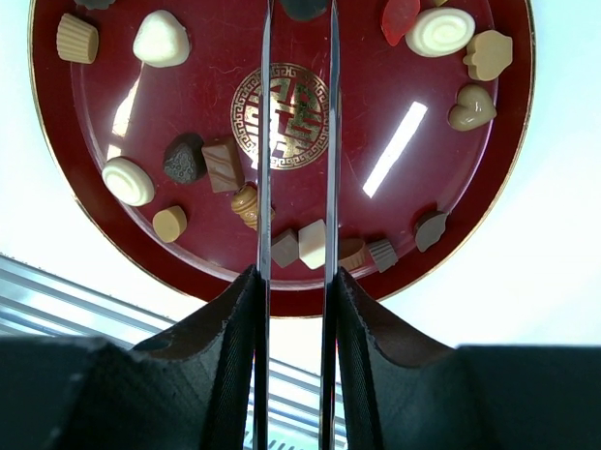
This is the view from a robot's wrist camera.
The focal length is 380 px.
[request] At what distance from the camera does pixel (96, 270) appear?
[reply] 0.316 meters
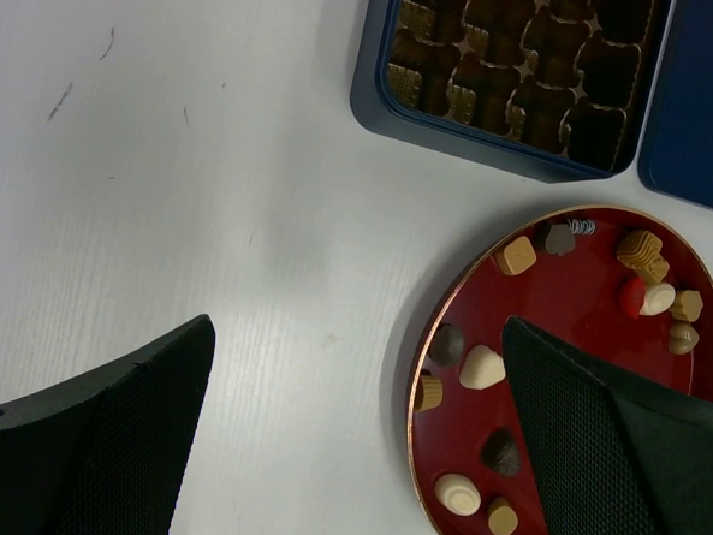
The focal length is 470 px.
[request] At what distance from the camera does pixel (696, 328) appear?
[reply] 0.405 meters
